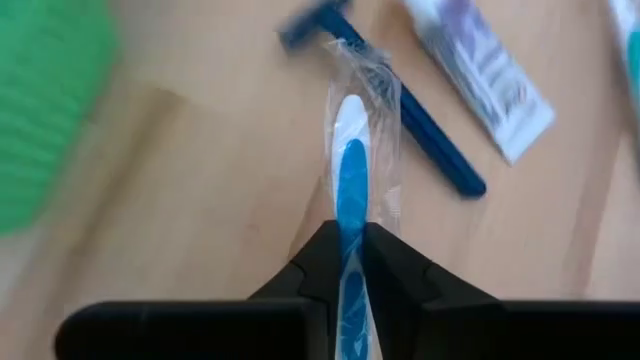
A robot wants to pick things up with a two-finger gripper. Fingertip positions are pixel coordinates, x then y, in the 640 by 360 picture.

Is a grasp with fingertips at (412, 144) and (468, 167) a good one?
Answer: No

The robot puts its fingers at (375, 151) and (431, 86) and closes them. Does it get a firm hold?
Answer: Yes

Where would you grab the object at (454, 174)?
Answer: [[410, 174], [457, 128]]

